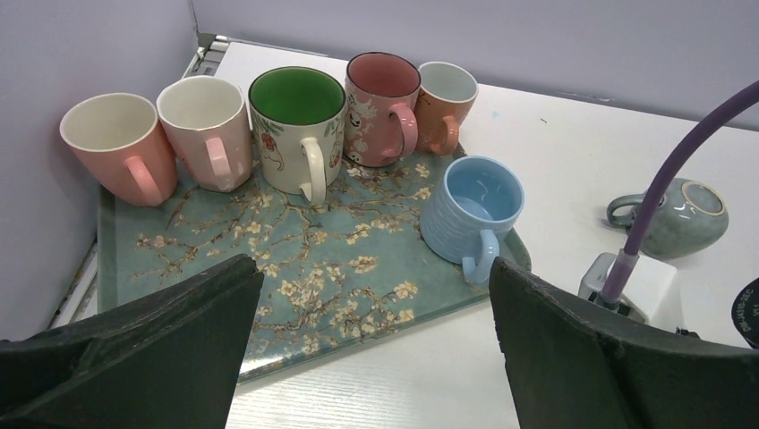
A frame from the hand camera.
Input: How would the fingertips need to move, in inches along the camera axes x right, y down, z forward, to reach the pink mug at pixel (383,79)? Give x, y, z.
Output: (0.1, -7.2, 12.4)
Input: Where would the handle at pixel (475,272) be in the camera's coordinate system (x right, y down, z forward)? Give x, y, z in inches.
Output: (3.8, 2.2, 16.0)
